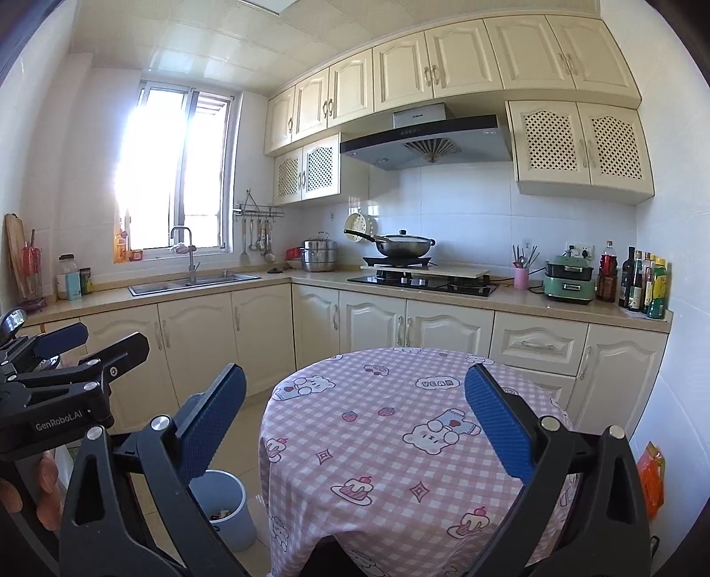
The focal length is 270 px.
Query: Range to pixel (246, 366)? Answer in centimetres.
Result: Depth: 152.2 cm.
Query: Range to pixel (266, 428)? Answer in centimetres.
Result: Depth: 40.2 cm.
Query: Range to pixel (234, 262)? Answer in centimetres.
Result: Depth: 199.0 cm.
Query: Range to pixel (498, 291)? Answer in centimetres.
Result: Depth: 119.5 cm.
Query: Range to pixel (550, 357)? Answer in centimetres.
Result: Depth: 85.0 cm.
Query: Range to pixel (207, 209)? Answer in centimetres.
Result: Depth: 190.1 cm.
